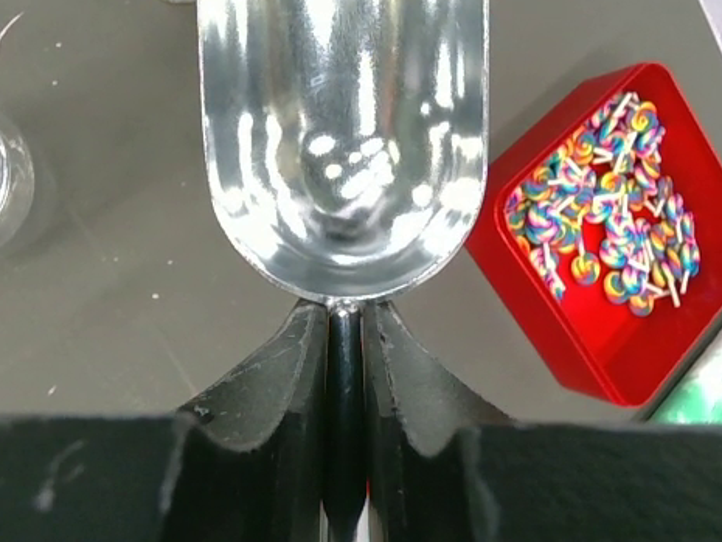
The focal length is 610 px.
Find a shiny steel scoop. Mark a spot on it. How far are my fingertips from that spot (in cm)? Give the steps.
Where the fingertips would meet: pixel (347, 300), depth ≈ 14.9 cm
Shiny steel scoop: pixel (343, 84), depth ≈ 12.0 cm
Ahead = object depth − fingertip depth = 12.0 − 14.9 = -2.9 cm
Right of the fingertips ≈ 0.0 cm
Down from the fingertips ≈ -4.6 cm
Distance = √(ahead² + right² + down²) = √((-2.9)² + 0.0² + (-4.6)²) = 5.4 cm
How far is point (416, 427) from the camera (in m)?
0.07
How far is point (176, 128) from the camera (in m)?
0.36
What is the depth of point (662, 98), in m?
0.45
